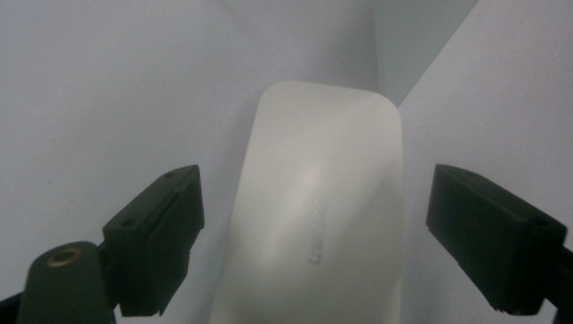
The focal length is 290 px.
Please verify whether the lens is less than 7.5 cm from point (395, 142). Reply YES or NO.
NO
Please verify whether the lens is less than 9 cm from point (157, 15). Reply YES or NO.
NO
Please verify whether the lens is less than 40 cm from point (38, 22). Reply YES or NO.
YES
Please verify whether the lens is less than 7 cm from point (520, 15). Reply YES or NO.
NO
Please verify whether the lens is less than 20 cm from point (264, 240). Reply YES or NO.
YES
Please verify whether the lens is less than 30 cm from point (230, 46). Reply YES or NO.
YES
